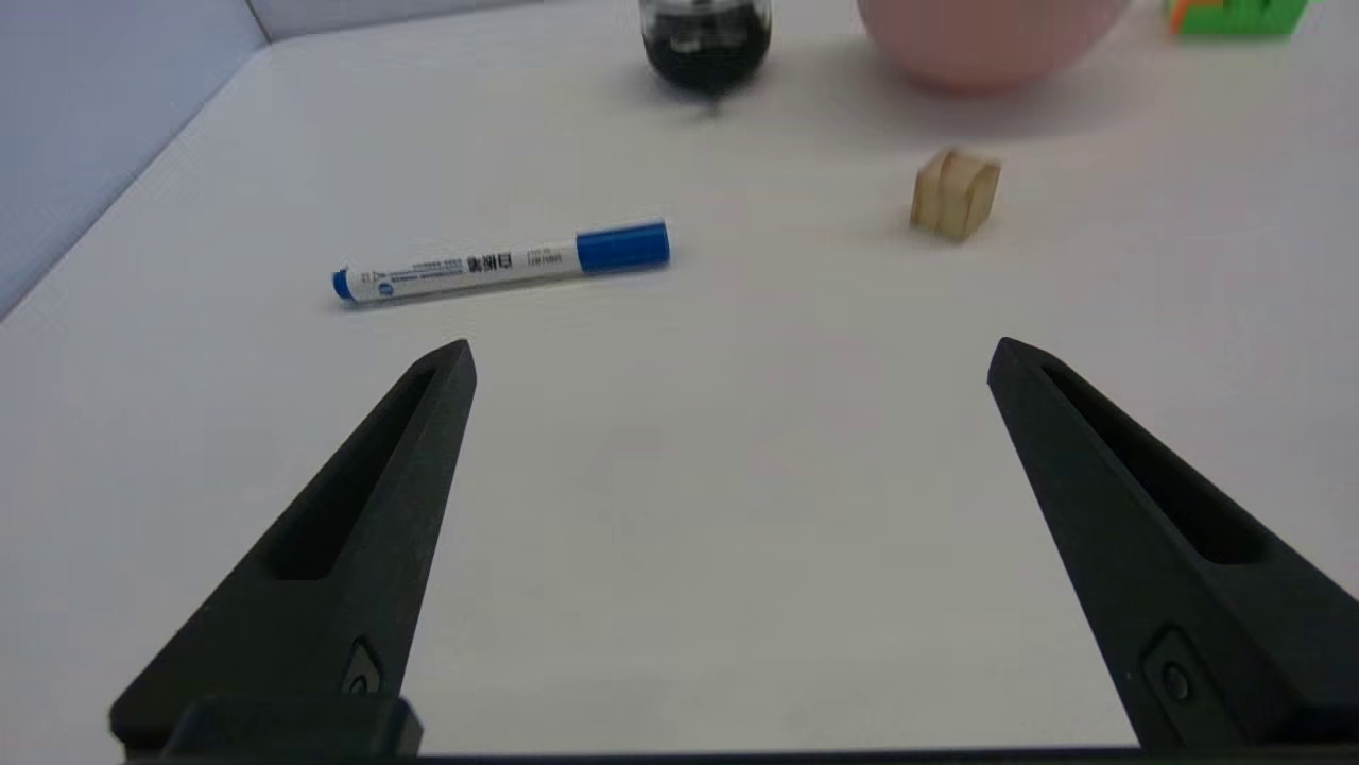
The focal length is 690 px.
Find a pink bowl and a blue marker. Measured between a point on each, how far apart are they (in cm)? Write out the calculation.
Pink bowl: at (964, 44), depth ≈ 32.6 cm
Blue marker: at (620, 248), depth ≈ 28.9 cm
Offset across the image ≈ 19.3 cm
Depth offset = 32.6 − 28.9 = 3.7 cm
Straight-line distance = √(offset across the image² + depth offset²) = √(19.3² + 3.7²) = 19.7 cm
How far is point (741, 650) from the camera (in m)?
0.18
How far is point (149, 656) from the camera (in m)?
0.19
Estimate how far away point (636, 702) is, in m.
0.17
